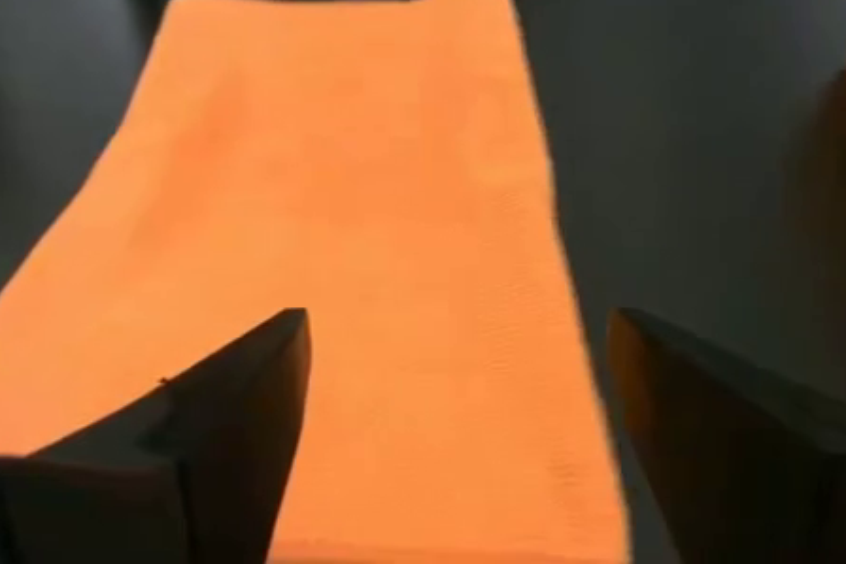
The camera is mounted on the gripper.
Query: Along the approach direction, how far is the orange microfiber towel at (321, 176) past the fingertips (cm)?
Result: 15.6 cm or so.
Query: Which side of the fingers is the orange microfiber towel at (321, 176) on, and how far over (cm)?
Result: Should be 4.2 cm left.
